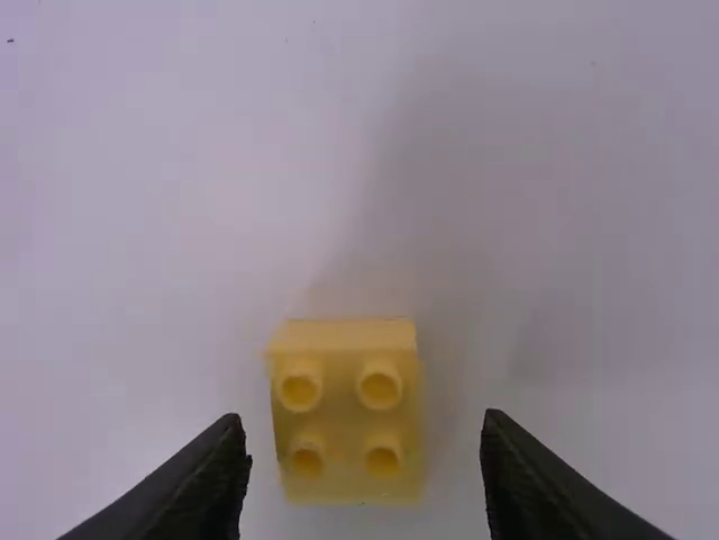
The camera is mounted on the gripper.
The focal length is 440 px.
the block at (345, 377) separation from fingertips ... 0.022 m
